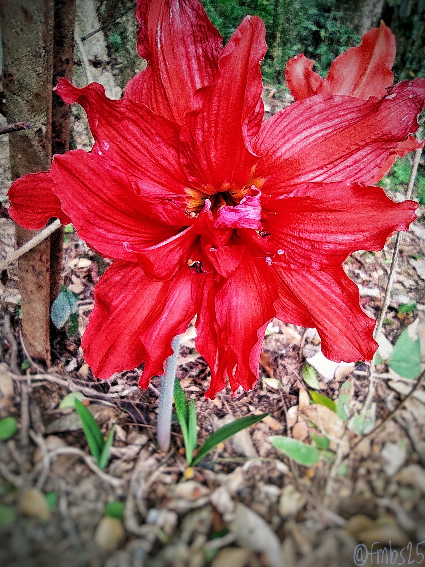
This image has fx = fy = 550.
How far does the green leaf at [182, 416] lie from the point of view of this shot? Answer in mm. 427
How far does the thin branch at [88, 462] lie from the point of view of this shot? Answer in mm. 351
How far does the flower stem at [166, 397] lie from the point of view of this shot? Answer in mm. 420
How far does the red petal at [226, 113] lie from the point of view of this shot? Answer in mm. 328
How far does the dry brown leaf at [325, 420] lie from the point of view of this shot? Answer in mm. 409
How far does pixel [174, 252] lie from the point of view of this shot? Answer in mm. 354
